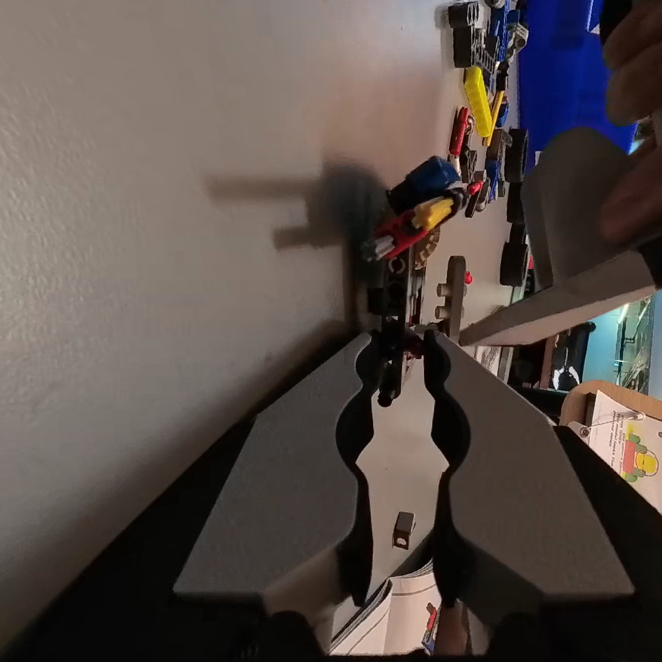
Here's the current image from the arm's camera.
From where the camera stands, is the point at <227, 270> or the point at <343, 624> closer?
Answer:
Should be the point at <227, 270>.
How far into the scene is the point at <562, 484>, counting from the camera? I need it in metres.
Answer:
It's 0.072 metres away.
Distance of the point at <459, 453> from camera < 0.03 metres? (yes/no)
Answer:
no
What's the distance from my viewpoint to the point at <359, 65>? I need it in metres.
Answer:
0.133 metres from the camera.
What distance separates the point at <78, 606> from the camera? I need it in metres.
Answer:
0.064 metres or so.
Along the viewing direction, how far away is the point at <7, 536>? I need it in metres.
Answer:
Somewhere near 0.062 metres.
Distance, the point at <78, 606> to the point at <7, 536>? I need it in metres.
Answer:
Best guess: 0.013 metres.
